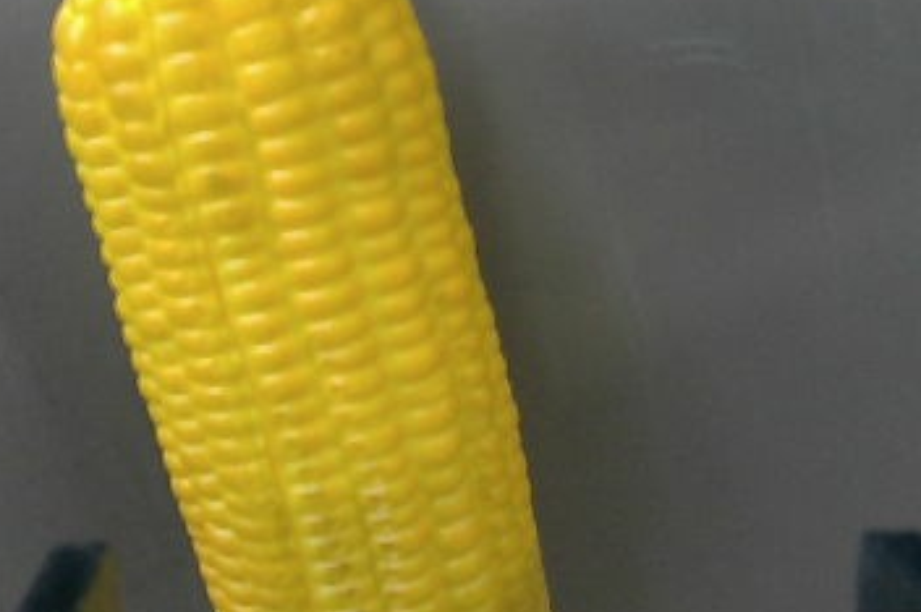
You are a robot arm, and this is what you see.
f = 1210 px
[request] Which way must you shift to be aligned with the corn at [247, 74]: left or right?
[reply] left
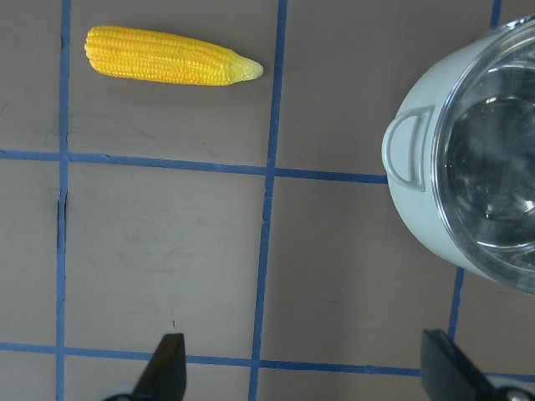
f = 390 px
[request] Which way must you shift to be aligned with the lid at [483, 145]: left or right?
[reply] right
